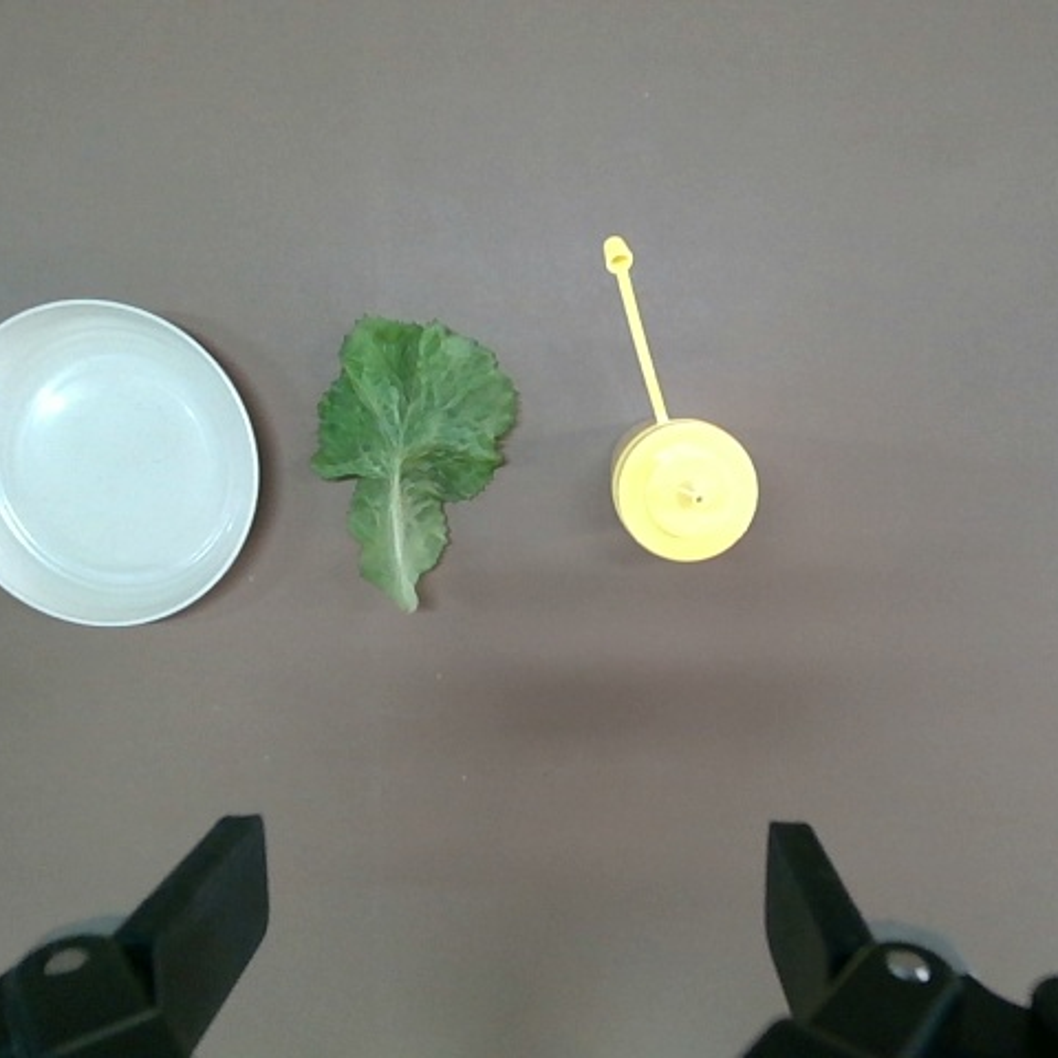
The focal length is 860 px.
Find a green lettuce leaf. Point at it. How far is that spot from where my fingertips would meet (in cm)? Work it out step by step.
Where the fingertips would meet: at (524, 843), depth: about 16.4 cm
Green lettuce leaf: at (422, 402), depth: about 51.7 cm
Ahead = object depth - fingertip depth = 51.7 - 16.4 = 35.3 cm
Right of the fingertips: about -8.5 cm
Down from the fingertips: about -13.9 cm
Distance = sqrt(ahead^2 + right^2 + down^2) = sqrt(35.3^2 + (-8.5)^2 + (-13.9)^2) = 38.9 cm
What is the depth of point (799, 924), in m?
0.13
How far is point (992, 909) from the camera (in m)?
0.56
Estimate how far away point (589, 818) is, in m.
0.56
